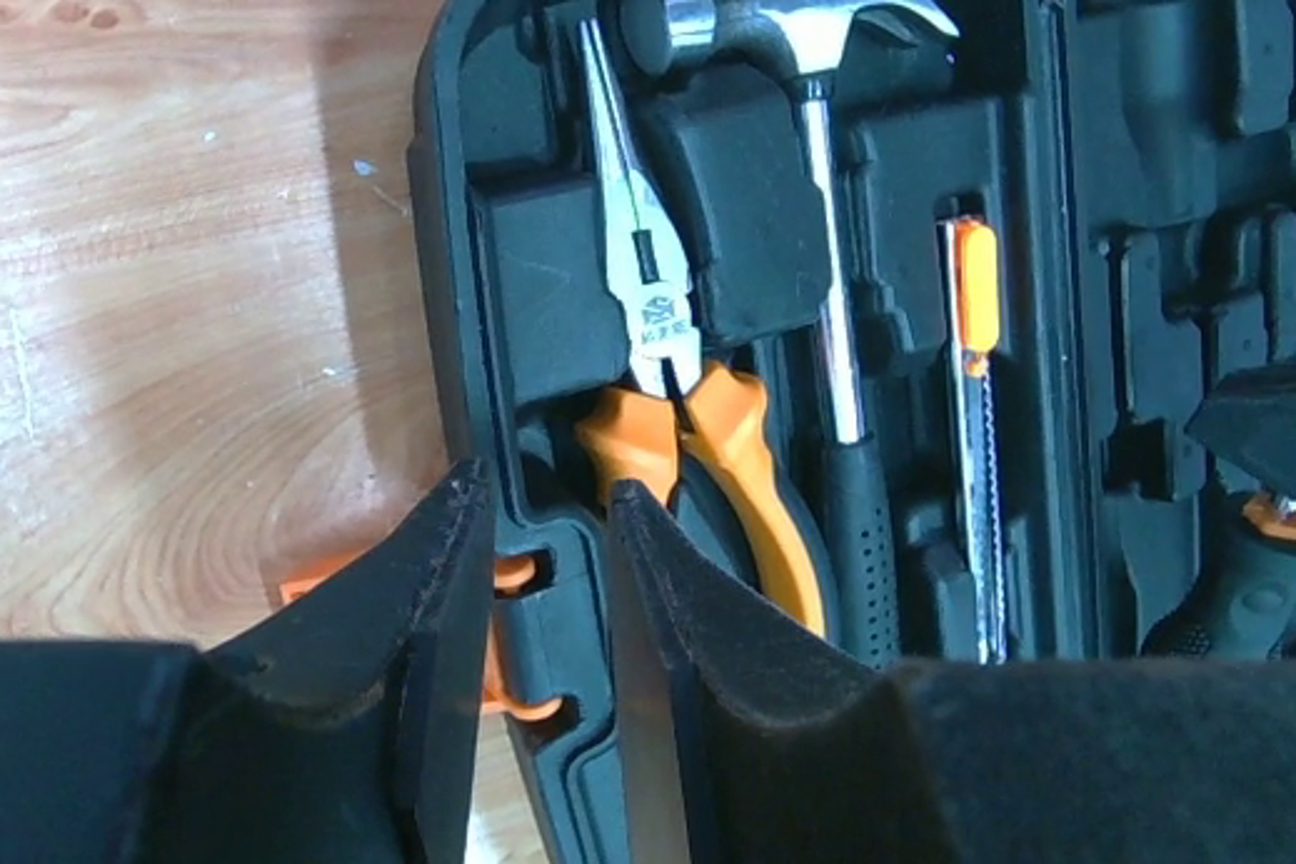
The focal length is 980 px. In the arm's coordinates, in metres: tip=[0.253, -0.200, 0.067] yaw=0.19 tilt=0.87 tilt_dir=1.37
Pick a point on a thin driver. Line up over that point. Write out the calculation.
Thin driver: at (970, 295)
Where the gripper would land: (434, 433)
Offset right in the picture ≈ 0.115 m
Offset up in the picture ≈ 0.031 m
Picture right, in the arm's axes = (cos(yaw), sin(yaw)) = (cos(0.19), sin(0.19)) = (0.982, 0.189)
Picture up, in the arm's axes = (-sin(yaw), cos(yaw)) = (-0.189, 0.982)
Move = offset right · picture right + offset up · picture up = 0.115 · (0.982, 0.189) + 0.031 · (-0.189, 0.982) = (0.107, 0.052) m
Target = tip + move = (0.253, -0.200) + (0.107, 0.052) = (0.360, -0.148) m
Distance to move = √(0.107² + 0.052²) = 0.119 m
Already lined up (within 0.02 m)? 0.119 ≥ 0.02, so no
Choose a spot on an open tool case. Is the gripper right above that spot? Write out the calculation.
Open tool case: at (453, 186)
Where the gripper would land: (434, 433)
Offset right in the picture ≈ -0.009 m
Offset up in the picture ≈ 0.047 m
Picture right, in the arm's axes = (cos(yaw), sin(yaw)) = (cos(0.19), sin(0.19)) = (0.982, 0.189)
Picture up, in the arm's axes = (-sin(yaw), cos(yaw)) = (-0.189, 0.982)
Move = offset right · picture right + offset up · picture up = -0.009 · (0.982, 0.189) + 0.047 · (-0.189, 0.982) = (-0.018, 0.044) m
Target = tip + move = (0.253, -0.200) + (-0.018, 0.044) = (0.235, -0.156) m
Distance to move = √((-0.018)² + 0.044²) = 0.048 m
Lined up (within 0.02 m)? 0.048 ≥ 0.02, so no
